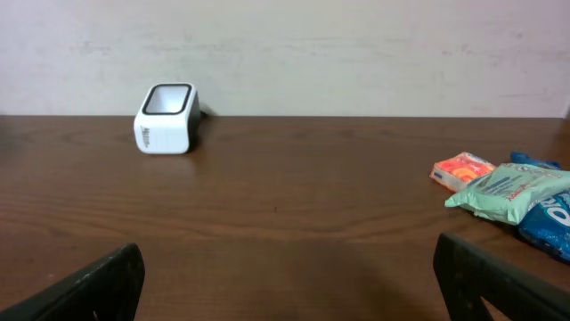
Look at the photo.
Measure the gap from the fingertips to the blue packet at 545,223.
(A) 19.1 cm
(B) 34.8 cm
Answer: (B) 34.8 cm
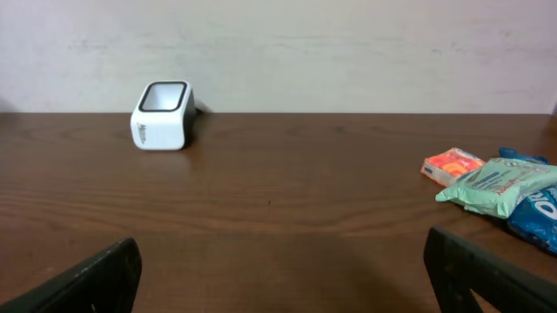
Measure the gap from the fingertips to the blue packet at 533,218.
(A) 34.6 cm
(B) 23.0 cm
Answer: (A) 34.6 cm
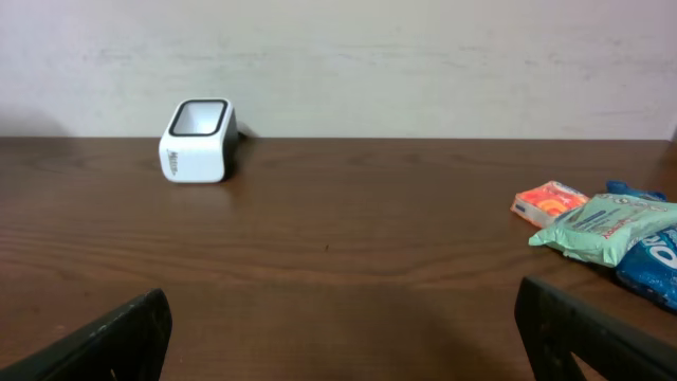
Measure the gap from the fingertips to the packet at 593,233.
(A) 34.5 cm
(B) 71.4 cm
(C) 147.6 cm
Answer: (A) 34.5 cm
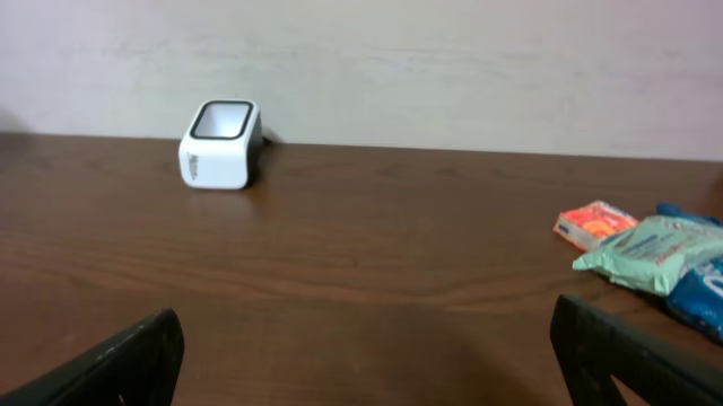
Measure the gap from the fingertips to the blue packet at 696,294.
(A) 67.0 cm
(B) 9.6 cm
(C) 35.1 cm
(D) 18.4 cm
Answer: (C) 35.1 cm
